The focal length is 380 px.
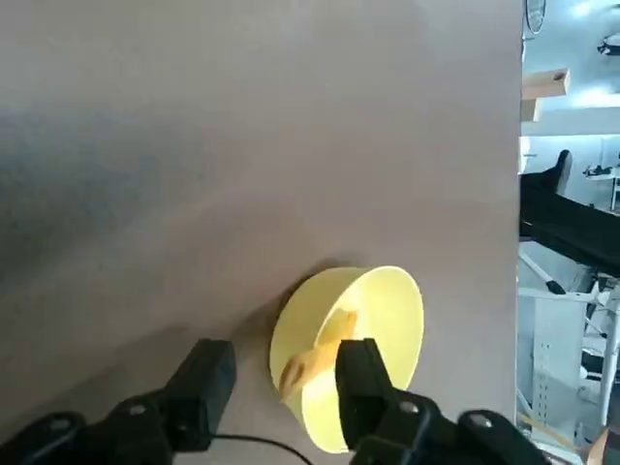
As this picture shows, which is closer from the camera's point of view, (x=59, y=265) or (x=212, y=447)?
(x=59, y=265)

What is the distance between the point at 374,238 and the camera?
0.291 meters

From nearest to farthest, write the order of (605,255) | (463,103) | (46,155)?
1. (46,155)
2. (463,103)
3. (605,255)

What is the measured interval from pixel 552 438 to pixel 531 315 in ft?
2.774

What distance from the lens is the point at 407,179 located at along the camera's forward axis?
1.016 feet

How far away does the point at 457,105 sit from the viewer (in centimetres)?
34.9

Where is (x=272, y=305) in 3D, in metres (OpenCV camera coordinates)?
(-0.025, 0.042, 0.230)

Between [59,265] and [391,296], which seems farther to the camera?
[391,296]

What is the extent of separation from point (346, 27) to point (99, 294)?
209 millimetres

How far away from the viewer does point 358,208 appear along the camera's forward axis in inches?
10.72

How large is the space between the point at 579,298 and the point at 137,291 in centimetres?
231.7

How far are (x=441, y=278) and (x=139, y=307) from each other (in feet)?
0.975

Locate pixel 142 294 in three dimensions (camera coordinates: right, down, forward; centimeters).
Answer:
(-7.9, 2.7, 17.4)

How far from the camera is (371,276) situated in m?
0.255

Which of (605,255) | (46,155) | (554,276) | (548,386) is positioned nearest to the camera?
(46,155)

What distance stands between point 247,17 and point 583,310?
2.329 m

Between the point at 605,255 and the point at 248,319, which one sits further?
the point at 605,255

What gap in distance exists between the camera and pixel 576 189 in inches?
140.96

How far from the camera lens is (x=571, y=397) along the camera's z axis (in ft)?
7.153

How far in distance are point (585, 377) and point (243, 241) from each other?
2561mm

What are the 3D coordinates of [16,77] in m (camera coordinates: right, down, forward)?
(-0.104, -0.056, 0.131)

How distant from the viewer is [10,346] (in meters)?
0.141

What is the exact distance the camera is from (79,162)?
0.148 m
